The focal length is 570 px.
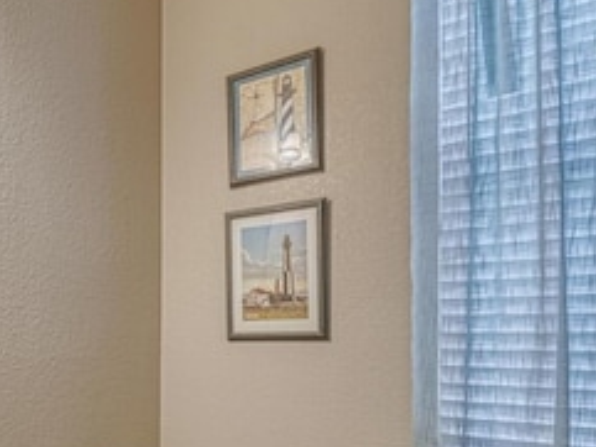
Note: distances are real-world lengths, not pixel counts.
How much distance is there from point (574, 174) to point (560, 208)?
0.29 feet

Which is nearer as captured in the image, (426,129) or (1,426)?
(1,426)

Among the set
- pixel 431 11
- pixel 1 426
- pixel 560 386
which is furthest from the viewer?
pixel 431 11

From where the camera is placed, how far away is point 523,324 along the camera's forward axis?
4.98 ft

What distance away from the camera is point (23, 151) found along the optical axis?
1400 mm

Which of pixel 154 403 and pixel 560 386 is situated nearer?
pixel 560 386

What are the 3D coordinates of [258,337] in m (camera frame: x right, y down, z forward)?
(-0.13, 0.36, 1.77)

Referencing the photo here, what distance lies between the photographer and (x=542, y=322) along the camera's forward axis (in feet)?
4.88

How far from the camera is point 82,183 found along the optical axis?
1.61 m

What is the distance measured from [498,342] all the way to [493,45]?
713 millimetres

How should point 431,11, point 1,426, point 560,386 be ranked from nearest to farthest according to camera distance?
point 1,426 → point 560,386 → point 431,11

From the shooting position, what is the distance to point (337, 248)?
1.75 meters

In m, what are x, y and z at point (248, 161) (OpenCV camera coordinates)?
(-0.18, -0.18, 1.88)

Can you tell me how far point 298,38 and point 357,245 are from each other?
658 mm

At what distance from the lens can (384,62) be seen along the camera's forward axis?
5.91 feet

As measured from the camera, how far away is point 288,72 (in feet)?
6.17

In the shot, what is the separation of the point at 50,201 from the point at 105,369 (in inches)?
20.8

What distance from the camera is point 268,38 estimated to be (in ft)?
6.37

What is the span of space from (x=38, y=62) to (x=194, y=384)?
3.56ft

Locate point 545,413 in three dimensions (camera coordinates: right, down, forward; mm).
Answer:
(531, 453, 1455)

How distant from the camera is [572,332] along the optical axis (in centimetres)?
149

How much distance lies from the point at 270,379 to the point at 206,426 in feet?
0.92

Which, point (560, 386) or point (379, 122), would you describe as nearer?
point (560, 386)
